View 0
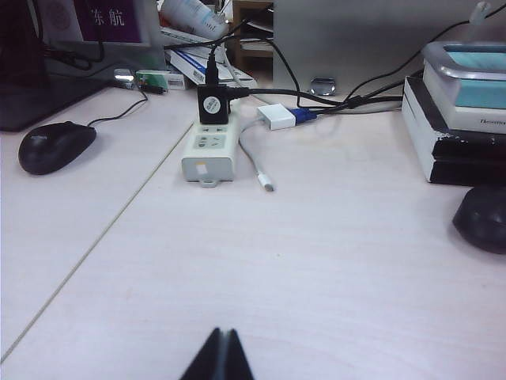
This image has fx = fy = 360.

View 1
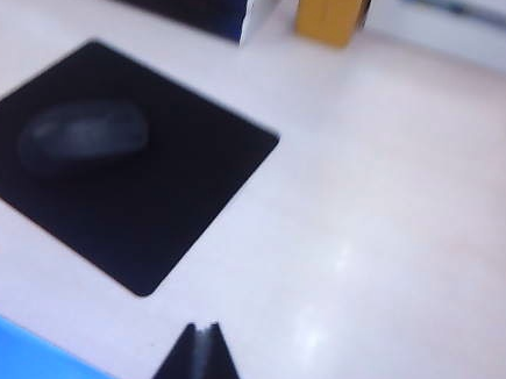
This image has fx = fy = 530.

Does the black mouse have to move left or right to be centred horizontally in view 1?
right

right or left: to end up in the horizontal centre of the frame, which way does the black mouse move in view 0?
right

